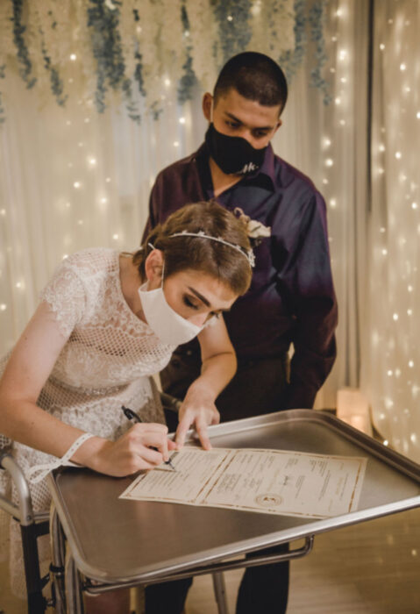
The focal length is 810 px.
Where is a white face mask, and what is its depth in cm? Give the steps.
Pixel: (166, 317)
Edge pixels: (138, 288), (187, 342)
Apparent size = sqrt((187 - 138)^2 + (342 - 288)^2) = 73 px
True size ≈ 12.1 cm
Depth = focal length * true size / apparent size = 810 * 12.1 / 73 = 134.3 cm
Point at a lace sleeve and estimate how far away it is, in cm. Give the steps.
Pixel: (65, 297)
Edge pixels: (62, 262), (68, 336)
Apparent size = sqrt((68 - 62)^2 + (336 - 262)^2) = 74 px
True size ≈ 12.1 cm
Depth = focal length * true size / apparent size = 810 * 12.1 / 74 = 132.4 cm
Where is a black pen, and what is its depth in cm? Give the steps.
Pixel: (138, 419)
Edge pixels: (124, 405), (175, 470)
Apparent size = sqrt((175 - 124)^2 + (470 - 405)^2) = 83 px
True size ≈ 13.9 cm
Depth = focal length * true size / apparent size = 810 * 13.9 / 83 = 135.7 cm
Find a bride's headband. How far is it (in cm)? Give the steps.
Pixel: (219, 240)
Edge pixels: (170, 234), (254, 256)
Apparent size = sqrt((254 - 170)^2 + (256 - 234)^2) = 87 px
True size ≈ 14.6 cm
Depth = focal length * true size / apparent size = 810 * 14.6 / 87 = 135.9 cm
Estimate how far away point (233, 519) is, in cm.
109.6
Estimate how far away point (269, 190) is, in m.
1.675
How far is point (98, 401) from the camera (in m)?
1.456
